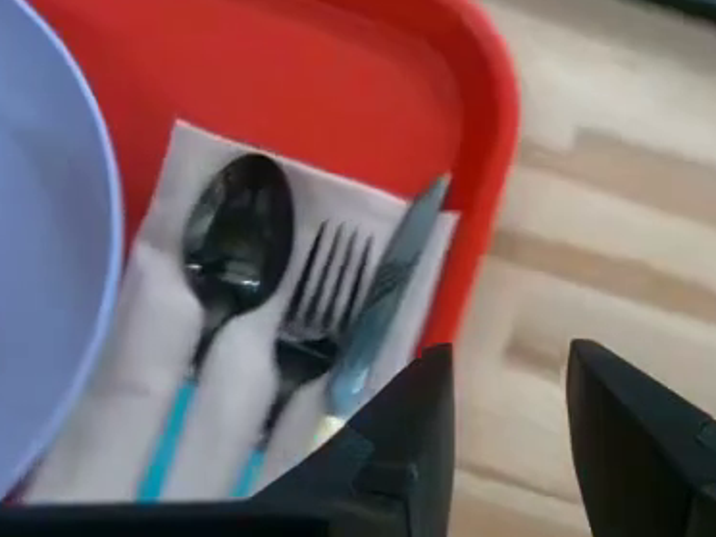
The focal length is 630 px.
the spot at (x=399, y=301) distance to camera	9.7 inches
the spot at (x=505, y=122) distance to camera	9.8 inches
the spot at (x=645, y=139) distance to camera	10.6 inches
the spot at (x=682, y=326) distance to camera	10.1 inches
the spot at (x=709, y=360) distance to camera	10.0 inches
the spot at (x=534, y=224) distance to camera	10.5 inches
